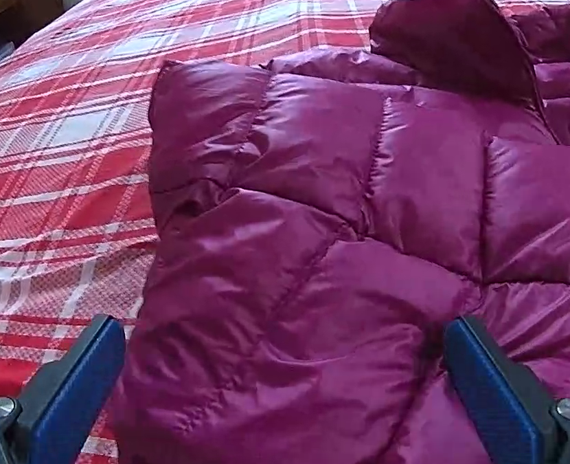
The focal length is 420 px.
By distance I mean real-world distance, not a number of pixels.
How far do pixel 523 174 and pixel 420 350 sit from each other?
0.255 ft

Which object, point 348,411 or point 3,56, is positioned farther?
point 3,56

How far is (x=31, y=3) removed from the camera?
1.588 meters

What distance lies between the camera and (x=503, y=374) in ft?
0.266

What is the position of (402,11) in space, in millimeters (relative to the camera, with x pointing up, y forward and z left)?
(137, 233, -74)

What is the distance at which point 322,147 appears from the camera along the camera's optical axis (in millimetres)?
140

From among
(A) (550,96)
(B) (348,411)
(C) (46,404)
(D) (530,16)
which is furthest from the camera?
(D) (530,16)

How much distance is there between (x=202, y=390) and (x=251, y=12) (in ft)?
1.472

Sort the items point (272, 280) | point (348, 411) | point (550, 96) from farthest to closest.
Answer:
1. point (550, 96)
2. point (272, 280)
3. point (348, 411)

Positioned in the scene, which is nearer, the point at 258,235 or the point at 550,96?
the point at 258,235

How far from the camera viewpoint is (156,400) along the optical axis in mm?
100

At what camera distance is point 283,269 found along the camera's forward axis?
0.118 meters

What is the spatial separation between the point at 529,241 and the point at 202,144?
0.383ft

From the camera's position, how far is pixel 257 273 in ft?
0.384

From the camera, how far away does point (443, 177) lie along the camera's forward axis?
0.137 meters

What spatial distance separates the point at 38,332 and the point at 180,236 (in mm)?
112

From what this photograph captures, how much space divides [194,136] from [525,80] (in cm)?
18.4

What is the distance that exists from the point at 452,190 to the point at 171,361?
0.103 meters

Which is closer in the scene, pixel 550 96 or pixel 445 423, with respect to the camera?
pixel 445 423

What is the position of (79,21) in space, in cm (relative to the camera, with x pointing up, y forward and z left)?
(36.6, 61.8, 36.7)

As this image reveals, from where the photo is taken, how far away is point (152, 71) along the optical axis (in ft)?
1.209

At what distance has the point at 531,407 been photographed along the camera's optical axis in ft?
0.229

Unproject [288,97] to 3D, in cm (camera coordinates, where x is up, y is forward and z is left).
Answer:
(5.1, 15.8, -0.1)
